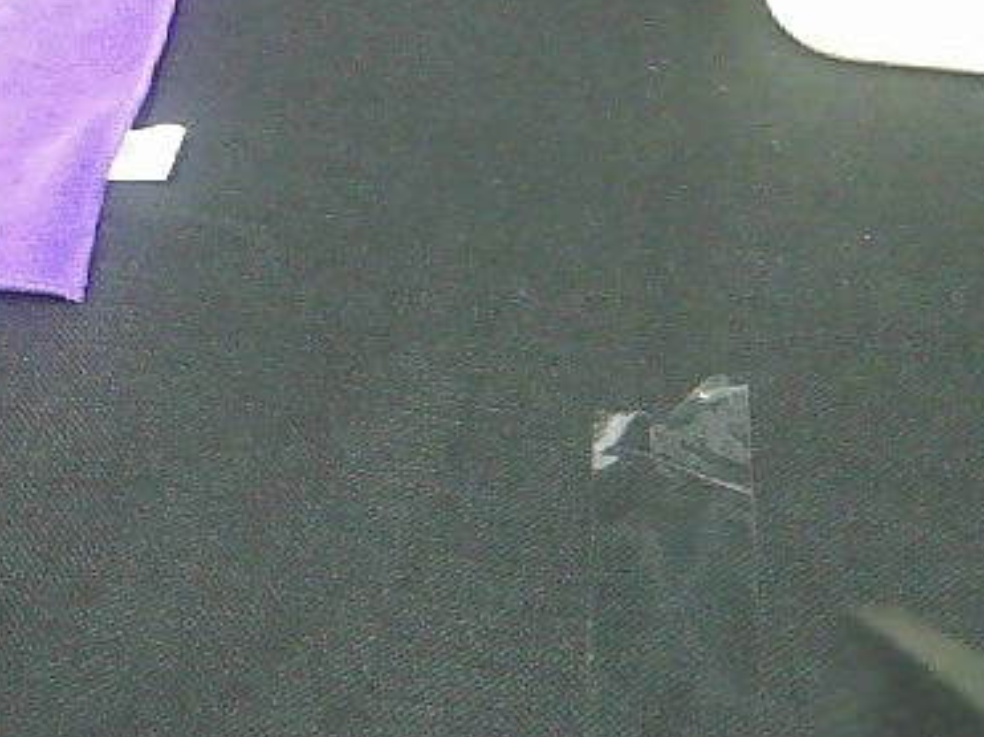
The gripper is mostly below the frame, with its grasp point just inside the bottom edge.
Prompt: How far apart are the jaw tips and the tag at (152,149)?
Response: about 13.6 inches

